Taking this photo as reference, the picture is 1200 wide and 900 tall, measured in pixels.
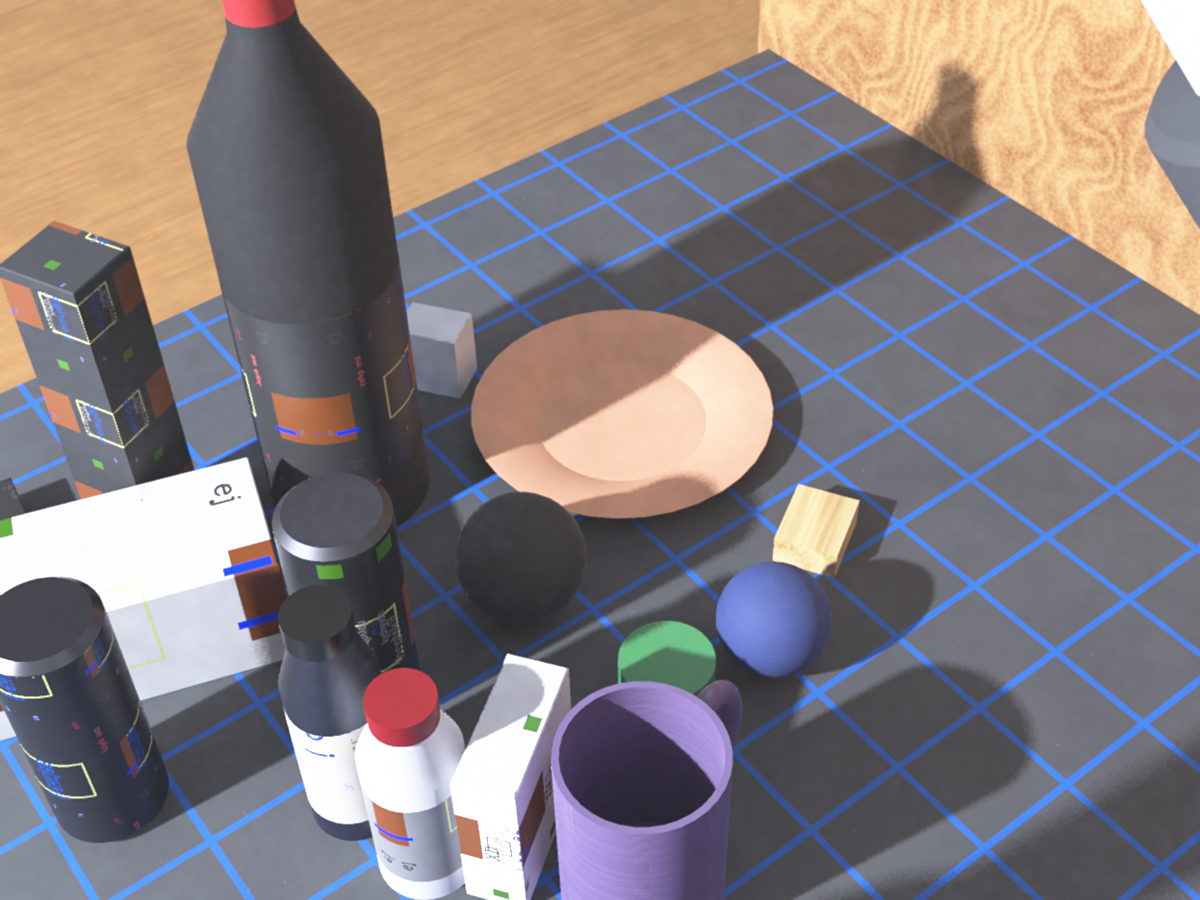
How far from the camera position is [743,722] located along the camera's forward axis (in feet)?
2.549

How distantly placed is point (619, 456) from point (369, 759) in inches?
11.58

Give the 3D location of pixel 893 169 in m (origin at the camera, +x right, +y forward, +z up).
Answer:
(0.201, 1.096, 0.192)

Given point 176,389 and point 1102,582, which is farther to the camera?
point 176,389

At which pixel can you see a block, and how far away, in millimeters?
(442, 349), 918 millimeters

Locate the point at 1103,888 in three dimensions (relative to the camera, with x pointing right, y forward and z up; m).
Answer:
(0.223, 0.710, -0.194)

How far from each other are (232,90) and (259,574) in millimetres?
226

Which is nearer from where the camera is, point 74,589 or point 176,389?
point 74,589

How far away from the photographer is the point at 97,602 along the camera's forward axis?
667mm

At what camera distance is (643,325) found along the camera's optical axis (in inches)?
38.08

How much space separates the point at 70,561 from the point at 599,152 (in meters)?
0.507

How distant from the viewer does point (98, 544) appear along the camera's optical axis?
30.41 inches

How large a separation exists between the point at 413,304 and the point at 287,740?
281mm

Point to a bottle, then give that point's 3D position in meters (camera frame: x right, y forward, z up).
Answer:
[327,703], at (-0.113, 0.664, -0.105)

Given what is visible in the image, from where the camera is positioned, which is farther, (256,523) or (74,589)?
(256,523)

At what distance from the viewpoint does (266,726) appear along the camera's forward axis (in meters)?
0.781

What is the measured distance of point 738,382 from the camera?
36.63 inches

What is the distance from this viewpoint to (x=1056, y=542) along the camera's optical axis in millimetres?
854

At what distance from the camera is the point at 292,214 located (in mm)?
711
